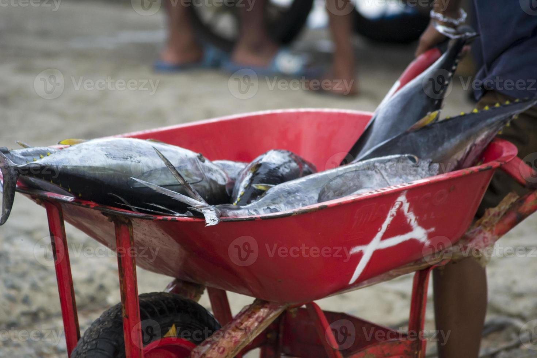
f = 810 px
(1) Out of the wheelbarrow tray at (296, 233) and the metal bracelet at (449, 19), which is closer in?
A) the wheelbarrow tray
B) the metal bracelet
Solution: A
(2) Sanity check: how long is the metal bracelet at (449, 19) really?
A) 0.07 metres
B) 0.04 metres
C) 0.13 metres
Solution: A
